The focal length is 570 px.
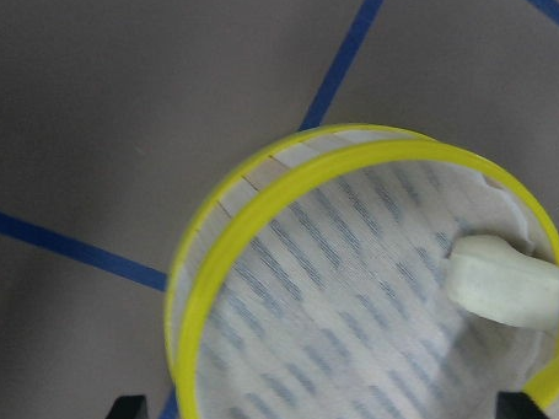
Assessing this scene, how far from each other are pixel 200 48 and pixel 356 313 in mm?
158

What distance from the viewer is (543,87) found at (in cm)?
35.0

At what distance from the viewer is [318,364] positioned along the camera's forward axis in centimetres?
30.3

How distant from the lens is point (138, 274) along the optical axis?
30.5cm

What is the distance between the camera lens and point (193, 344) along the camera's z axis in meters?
0.249

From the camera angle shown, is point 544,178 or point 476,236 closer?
point 476,236

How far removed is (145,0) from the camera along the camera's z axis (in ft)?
0.883

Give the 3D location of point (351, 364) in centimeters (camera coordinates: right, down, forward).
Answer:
(3.9, 8.3, 30.8)

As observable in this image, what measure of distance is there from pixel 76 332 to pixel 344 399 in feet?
0.488

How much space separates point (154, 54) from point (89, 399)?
0.627 feet

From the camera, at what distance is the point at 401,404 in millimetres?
320

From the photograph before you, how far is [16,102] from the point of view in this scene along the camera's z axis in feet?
0.868

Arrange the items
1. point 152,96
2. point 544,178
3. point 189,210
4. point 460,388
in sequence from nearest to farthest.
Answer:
point 152,96 → point 189,210 → point 460,388 → point 544,178

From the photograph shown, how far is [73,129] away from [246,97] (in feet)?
0.288

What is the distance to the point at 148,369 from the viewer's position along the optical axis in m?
0.322

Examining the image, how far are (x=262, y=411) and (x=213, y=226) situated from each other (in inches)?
4.06

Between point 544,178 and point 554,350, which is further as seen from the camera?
point 544,178

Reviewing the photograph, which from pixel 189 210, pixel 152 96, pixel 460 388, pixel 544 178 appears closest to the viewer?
pixel 152 96

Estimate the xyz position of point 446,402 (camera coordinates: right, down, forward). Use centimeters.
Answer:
(9.5, 11.0, 32.6)

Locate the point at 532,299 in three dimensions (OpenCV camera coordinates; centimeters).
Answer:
(12.2, 4.3, 27.6)

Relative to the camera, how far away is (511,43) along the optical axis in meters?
0.334

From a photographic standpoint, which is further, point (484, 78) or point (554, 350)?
point (484, 78)

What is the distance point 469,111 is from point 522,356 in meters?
0.142
